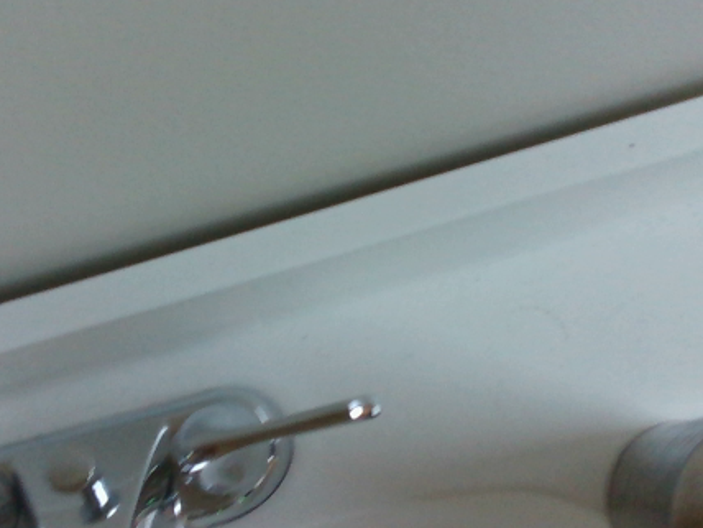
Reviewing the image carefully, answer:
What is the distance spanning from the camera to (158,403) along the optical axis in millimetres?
375

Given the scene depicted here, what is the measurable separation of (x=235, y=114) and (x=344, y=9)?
0.049 metres

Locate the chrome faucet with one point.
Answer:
(120, 499)

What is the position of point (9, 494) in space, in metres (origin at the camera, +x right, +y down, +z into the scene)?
(-0.116, 0.078, 0.339)

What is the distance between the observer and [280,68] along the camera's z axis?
24.9 cm

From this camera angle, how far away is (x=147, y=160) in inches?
10.99

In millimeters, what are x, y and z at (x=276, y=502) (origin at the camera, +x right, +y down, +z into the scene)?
(-28, 88, 371)

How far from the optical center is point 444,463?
1.210 ft

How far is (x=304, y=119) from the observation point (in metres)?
0.280

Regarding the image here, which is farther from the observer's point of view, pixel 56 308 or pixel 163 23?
pixel 56 308

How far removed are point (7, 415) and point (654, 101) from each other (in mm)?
256

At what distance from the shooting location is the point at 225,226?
0.339m

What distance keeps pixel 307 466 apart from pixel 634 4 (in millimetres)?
200

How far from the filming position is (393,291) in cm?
37.1

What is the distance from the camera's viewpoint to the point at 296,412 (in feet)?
1.224

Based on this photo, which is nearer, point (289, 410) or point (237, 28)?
point (237, 28)

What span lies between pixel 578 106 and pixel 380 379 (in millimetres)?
123
